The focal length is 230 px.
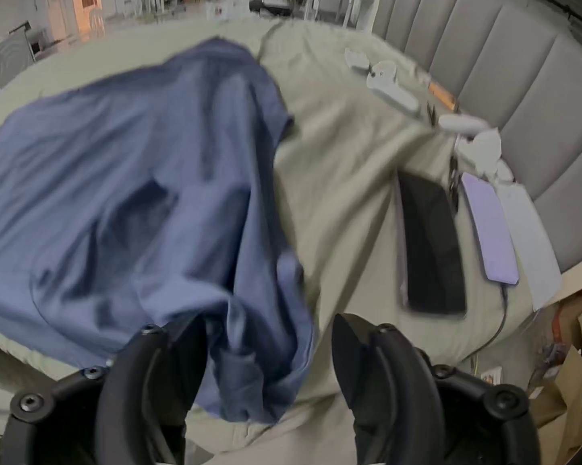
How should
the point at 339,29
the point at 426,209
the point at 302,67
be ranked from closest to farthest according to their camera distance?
the point at 426,209 → the point at 302,67 → the point at 339,29

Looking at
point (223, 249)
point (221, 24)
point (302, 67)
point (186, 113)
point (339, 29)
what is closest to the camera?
point (223, 249)

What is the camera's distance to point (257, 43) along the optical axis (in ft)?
1.35

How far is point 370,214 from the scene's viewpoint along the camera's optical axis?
204mm

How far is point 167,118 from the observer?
0.755ft

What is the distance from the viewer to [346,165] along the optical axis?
233mm

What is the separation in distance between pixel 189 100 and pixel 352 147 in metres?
0.22

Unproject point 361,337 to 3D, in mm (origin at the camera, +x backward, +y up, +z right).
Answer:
(-88, -44, 30)

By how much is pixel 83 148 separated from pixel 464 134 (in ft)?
2.00

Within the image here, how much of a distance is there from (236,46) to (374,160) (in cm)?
34.2

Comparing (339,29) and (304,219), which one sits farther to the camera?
(339,29)

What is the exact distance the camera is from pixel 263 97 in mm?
270

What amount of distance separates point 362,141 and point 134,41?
74.9 cm

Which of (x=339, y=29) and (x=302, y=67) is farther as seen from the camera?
(x=339, y=29)

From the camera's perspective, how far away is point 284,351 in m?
0.13

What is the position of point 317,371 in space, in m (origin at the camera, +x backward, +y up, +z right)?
(-0.138, -0.094, 0.020)

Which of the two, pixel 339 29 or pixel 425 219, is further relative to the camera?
pixel 339 29

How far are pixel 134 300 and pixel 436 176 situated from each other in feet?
1.14

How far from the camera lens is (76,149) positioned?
0.19 metres

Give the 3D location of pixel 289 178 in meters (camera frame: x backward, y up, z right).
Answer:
(-0.210, 0.051, -0.001)

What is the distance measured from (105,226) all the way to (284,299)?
6.08 inches

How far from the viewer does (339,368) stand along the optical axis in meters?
0.10

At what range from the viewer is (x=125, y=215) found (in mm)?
158
